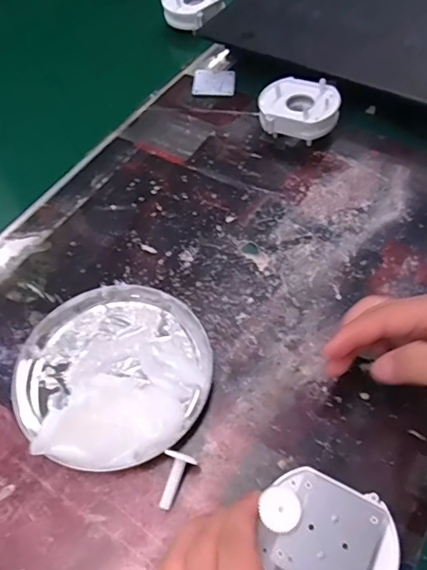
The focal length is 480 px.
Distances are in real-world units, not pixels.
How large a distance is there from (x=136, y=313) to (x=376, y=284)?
18.1 centimetres

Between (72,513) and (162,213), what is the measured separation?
23.6cm

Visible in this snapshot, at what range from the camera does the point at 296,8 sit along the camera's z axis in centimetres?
52.1

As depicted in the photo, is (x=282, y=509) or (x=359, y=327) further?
(x=359, y=327)

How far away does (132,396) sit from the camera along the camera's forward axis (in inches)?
11.91

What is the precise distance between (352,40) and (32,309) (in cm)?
39.0

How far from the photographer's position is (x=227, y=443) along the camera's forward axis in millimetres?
299

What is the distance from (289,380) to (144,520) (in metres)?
0.124

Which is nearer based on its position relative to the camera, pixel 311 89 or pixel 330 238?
pixel 330 238

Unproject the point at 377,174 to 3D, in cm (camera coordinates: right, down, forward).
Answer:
(14.6, -9.8, 42.1)

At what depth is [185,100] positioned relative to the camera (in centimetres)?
49.7

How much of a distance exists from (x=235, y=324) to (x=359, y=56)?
0.967 feet

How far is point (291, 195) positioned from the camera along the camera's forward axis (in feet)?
1.359

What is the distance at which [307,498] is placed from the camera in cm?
23.4

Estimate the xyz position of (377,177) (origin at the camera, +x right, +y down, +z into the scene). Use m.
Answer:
(0.145, -0.095, 0.420)

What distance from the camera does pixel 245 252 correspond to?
0.382 meters

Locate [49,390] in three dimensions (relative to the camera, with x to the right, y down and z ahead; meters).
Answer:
(-0.111, 0.072, 0.325)

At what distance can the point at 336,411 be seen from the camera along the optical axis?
30.6 centimetres

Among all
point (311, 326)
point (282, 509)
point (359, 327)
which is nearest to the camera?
point (282, 509)

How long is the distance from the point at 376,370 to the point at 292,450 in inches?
2.94

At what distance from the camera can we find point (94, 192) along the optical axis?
429 mm

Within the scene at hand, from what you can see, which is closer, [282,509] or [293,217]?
[282,509]

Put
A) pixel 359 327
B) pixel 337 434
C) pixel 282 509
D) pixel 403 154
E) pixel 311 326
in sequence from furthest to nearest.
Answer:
pixel 403 154
pixel 311 326
pixel 337 434
pixel 359 327
pixel 282 509
